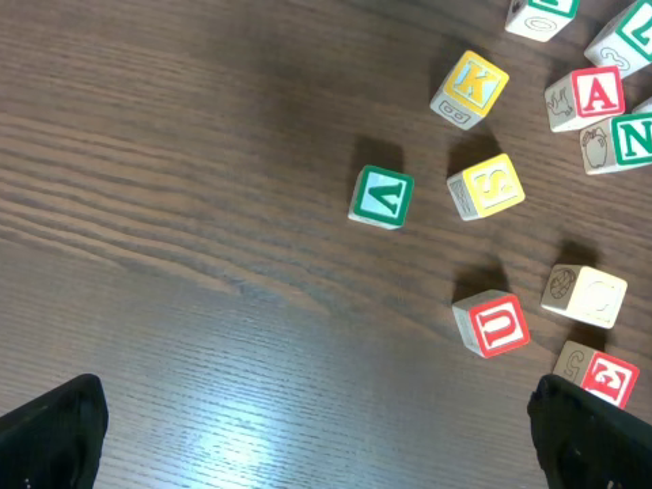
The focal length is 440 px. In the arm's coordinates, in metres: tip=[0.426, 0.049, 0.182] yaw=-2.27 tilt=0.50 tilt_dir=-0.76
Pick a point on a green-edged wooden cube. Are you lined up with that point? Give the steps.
Green-edged wooden cube: pixel (385, 188)
Going straight down, the gripper lands at: (302, 311)
Error right in the picture ≈ 0.048 m
Error up in the picture ≈ 0.075 m
Picture right, in the arm's axes = (cos(yaw), sin(yaw)) = (cos(-2.27), sin(-2.27)) = (-0.644, -0.765)
Picture up, in the arm's axes = (-sin(yaw), cos(yaw)) = (0.765, -0.644)
Move = error right × picture right + error up × picture up = 0.048 × (-0.644, -0.765) + 0.075 × (0.765, -0.644) = (0.026, -0.085) m
New position = tip + move = (0.426, 0.049) + (0.026, -0.085) = (0.452, -0.036) m
Length of the move = √(0.026² + (-0.085)²) = 0.089 m
Lined up (within 0.02 m)? 0.089 ≥ 0.02, so no
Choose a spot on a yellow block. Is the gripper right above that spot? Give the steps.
Yellow block: pixel (476, 83)
Going straight down, the gripper lands at: (302, 311)
Error right in the picture ≈ 0.101 m
Error up in the picture ≈ 0.139 m
Picture right, in the arm's axes = (cos(yaw), sin(yaw)) = (cos(-2.27), sin(-2.27)) = (-0.644, -0.765)
Picture up, in the arm's axes = (-sin(yaw), cos(yaw)) = (0.765, -0.644)
Move = error right × picture right + error up × picture up = 0.101 × (-0.644, -0.765) + 0.139 × (0.765, -0.644) = (0.041, -0.167) m
New position = tip + move = (0.426, 0.049) + (0.041, -0.167) = (0.467, -0.118) m
Length of the move = √(0.041² + (-0.167)²) = 0.172 m
Lined up (within 0.02 m)? 0.172 ≥ 0.02, so no
